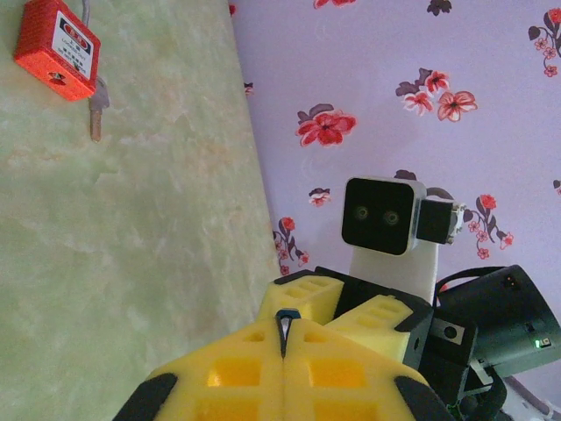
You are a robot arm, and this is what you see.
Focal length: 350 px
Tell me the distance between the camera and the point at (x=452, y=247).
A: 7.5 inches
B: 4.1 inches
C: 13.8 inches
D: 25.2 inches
D
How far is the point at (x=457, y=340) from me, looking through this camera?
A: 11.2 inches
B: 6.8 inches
B
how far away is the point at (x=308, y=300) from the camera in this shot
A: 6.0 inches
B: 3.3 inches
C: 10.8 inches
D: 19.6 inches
A
